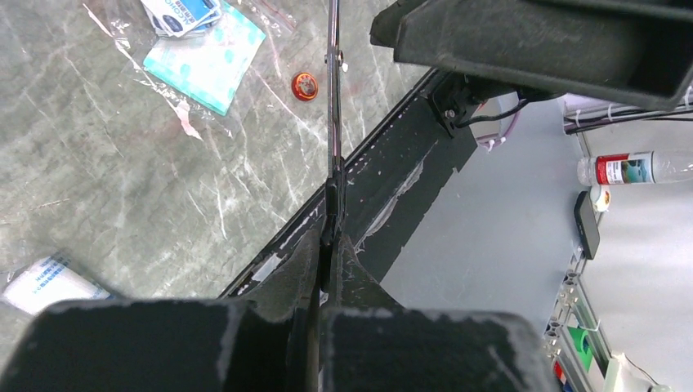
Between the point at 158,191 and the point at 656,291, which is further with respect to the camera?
the point at 656,291

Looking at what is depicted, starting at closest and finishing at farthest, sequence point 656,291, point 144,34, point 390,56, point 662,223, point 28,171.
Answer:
point 28,171 → point 144,34 → point 390,56 → point 662,223 → point 656,291

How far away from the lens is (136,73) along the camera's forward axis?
0.255 meters

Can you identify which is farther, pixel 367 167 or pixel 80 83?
pixel 367 167

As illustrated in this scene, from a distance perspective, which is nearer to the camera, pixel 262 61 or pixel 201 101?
pixel 201 101

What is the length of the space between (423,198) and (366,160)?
9.9 centimetres

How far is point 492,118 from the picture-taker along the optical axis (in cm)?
53.6

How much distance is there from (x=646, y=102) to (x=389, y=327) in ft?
0.367

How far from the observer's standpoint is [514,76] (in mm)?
105

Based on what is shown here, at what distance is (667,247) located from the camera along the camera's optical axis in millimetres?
1058

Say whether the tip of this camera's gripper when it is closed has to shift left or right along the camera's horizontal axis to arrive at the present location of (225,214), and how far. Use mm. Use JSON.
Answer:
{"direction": "left", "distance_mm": 94}

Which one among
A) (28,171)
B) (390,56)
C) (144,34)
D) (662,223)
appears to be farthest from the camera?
(662,223)

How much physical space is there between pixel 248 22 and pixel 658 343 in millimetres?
1904

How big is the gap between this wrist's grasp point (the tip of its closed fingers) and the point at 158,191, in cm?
17.6

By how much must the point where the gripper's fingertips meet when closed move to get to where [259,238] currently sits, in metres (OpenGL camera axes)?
(-0.070, -0.018, -0.161)

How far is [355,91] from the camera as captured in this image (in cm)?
38.2

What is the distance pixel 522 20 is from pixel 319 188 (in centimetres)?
26.6

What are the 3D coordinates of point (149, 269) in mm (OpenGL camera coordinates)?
(-143, -52, -257)

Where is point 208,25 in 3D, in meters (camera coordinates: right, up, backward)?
(-0.109, 0.138, -0.280)

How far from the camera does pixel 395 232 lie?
0.406m

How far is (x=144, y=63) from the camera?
25.6 centimetres

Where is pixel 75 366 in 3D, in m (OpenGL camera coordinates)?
(-0.024, -0.015, -0.031)

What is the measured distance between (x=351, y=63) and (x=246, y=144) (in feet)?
0.513

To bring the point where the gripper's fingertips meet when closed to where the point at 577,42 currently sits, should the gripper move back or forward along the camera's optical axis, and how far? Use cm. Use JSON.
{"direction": "back", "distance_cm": 4.7}

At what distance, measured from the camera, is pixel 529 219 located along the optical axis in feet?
2.019

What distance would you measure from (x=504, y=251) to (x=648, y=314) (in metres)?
1.252

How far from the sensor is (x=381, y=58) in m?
0.408
